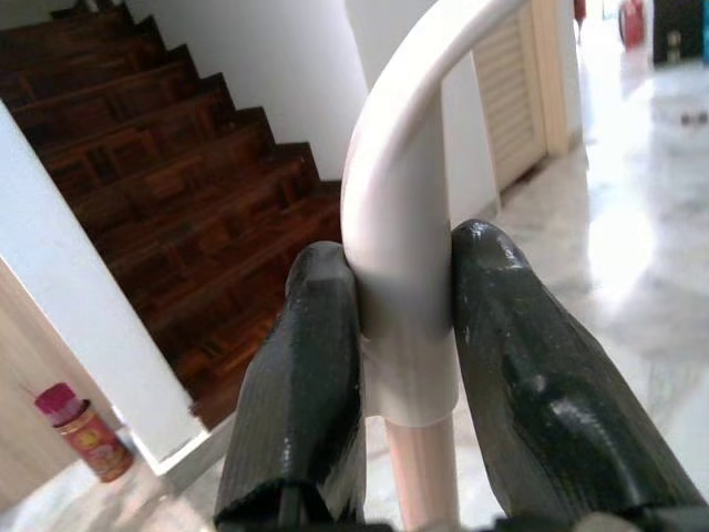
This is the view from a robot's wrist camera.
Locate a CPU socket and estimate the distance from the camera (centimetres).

I can't tell, because I don't see any CPU socket.

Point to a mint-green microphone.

I don't see a mint-green microphone.

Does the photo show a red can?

yes

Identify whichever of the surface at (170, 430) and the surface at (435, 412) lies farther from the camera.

The surface at (170, 430) sits farther back.

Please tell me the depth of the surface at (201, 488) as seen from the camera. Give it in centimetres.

The depth is 107.9 centimeters.

